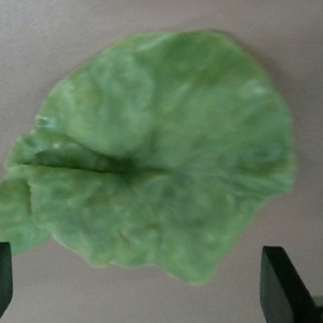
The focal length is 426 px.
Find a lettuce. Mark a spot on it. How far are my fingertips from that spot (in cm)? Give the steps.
Where the fingertips would meet: at (137, 266), depth ~ 16.4 cm
Lettuce: at (151, 167), depth ~ 18.4 cm
Forward = object depth - fingertip depth = 18.4 - 16.4 = 2.0 cm
Right of the fingertips ~ 0.5 cm
Down from the fingertips ~ -3.6 cm
Distance = sqrt(forward**2 + right**2 + down**2) = sqrt(2.0**2 + 0.5**2 + (-3.6)**2) = 4.1 cm
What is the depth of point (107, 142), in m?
0.180
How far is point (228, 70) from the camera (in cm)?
16.9
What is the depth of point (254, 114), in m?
0.174
